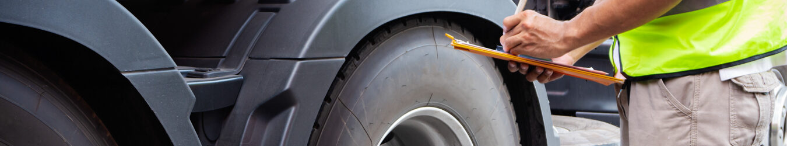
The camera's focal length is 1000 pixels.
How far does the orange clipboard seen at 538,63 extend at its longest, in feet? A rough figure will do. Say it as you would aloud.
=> One foot
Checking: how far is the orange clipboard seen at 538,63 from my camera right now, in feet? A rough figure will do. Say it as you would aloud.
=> Six feet
